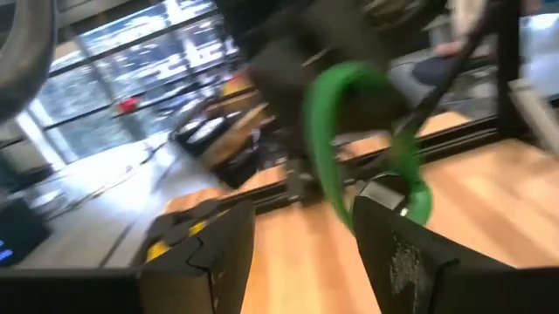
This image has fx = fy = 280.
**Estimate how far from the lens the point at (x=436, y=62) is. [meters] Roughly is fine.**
I'd estimate 2.12 meters.

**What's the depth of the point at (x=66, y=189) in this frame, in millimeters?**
Somewhere near 4054 millimeters.

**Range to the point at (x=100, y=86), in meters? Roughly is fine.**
I'd estimate 4.14 meters.

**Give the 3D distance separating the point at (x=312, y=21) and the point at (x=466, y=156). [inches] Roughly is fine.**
Around 19 inches, point to point.

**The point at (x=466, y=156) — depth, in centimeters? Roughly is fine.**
Depth: 51 centimeters.

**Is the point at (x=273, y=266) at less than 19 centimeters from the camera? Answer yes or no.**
No

